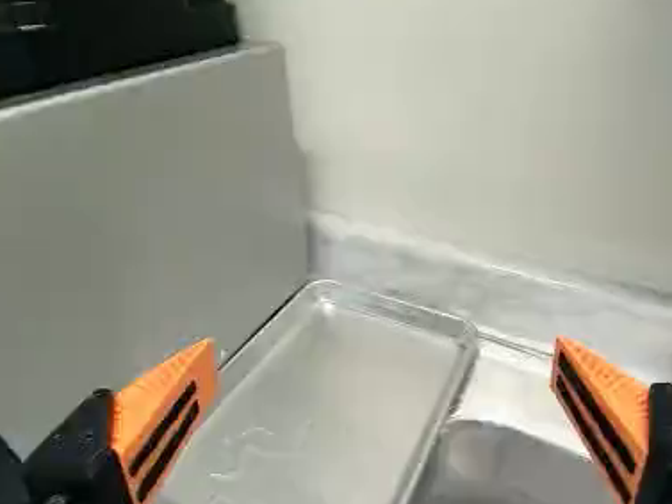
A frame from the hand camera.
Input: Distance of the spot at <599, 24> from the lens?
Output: approximately 13.2 inches
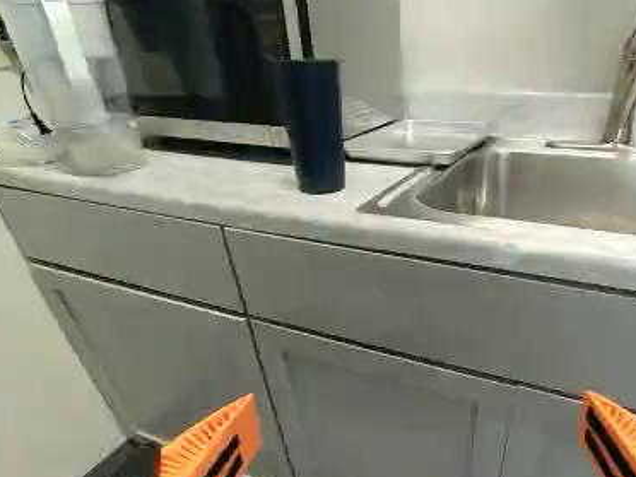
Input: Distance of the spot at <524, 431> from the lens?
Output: approximately 19.7 inches
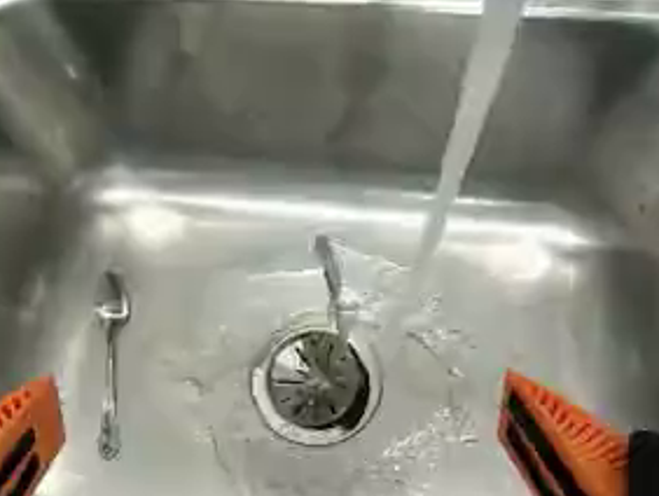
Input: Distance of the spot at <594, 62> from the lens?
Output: approximately 15.5 inches
